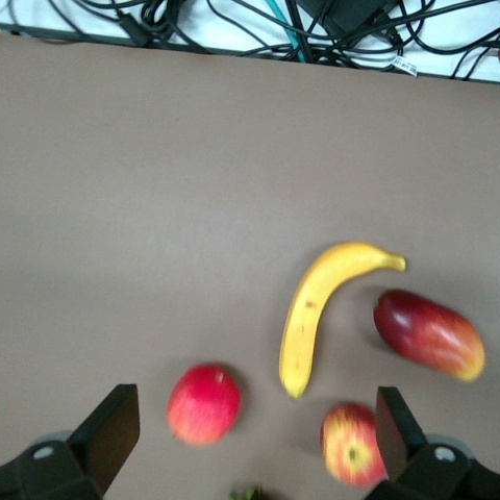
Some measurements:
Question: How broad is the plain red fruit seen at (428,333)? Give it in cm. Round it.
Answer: I'd estimate 6 centimeters.

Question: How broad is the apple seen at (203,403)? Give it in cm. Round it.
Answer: I'd estimate 7 centimeters.

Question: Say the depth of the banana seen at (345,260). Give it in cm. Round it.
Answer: It's 42 centimeters away.

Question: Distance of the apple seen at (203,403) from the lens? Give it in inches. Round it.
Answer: About 16 inches.

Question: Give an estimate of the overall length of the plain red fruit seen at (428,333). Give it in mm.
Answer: About 118 millimeters, I think.

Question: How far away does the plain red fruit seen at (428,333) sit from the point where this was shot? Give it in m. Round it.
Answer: Roughly 0.39 meters.

